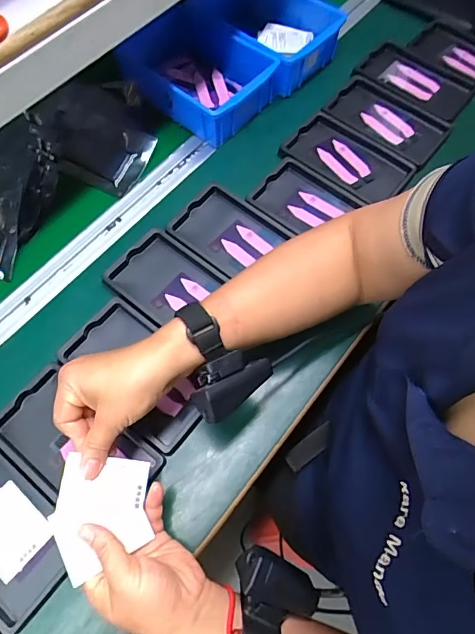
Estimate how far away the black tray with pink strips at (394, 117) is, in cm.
61.7
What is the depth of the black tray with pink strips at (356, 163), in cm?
58.7
